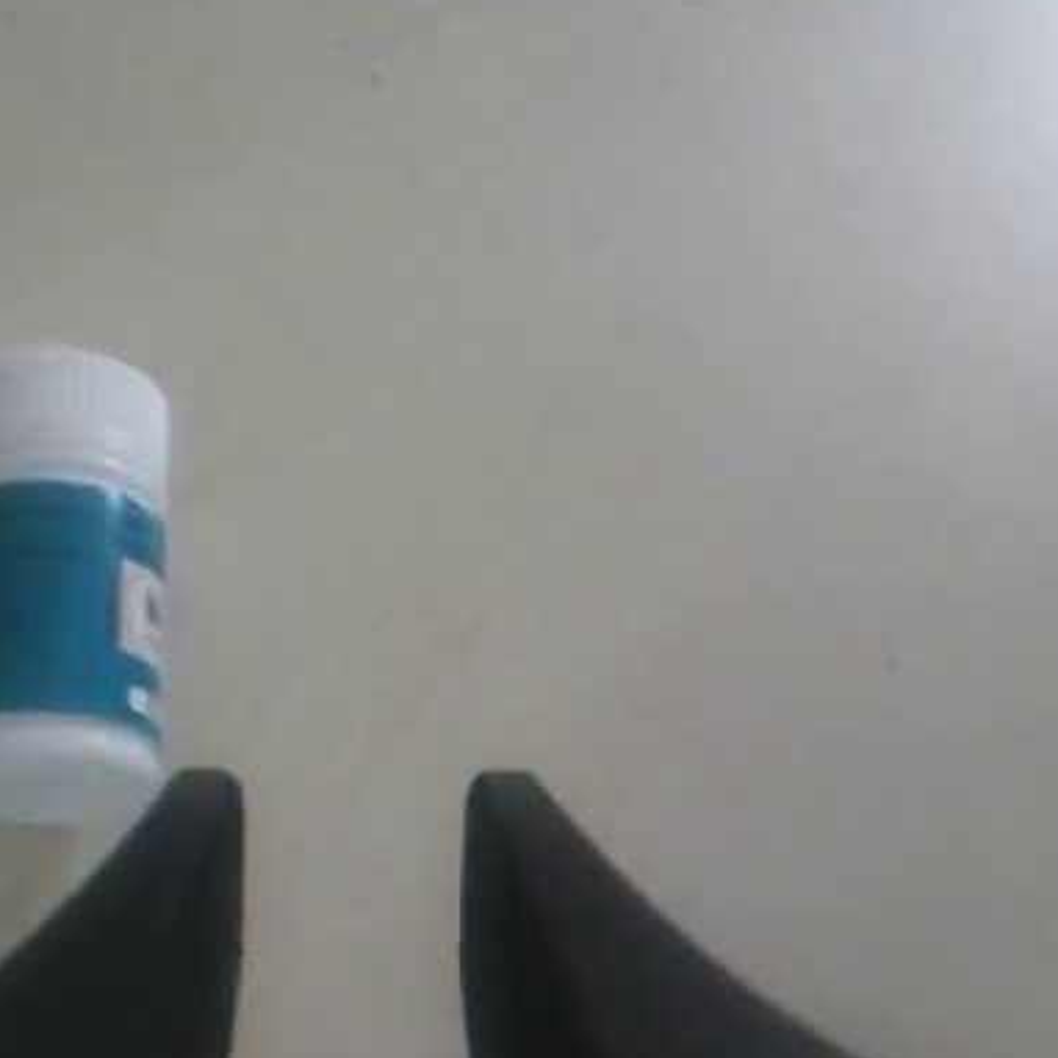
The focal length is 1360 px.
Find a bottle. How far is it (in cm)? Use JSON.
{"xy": [45, 646], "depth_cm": 20.4}
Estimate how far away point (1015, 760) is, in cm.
26.8
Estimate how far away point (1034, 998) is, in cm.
24.7
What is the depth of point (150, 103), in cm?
29.9
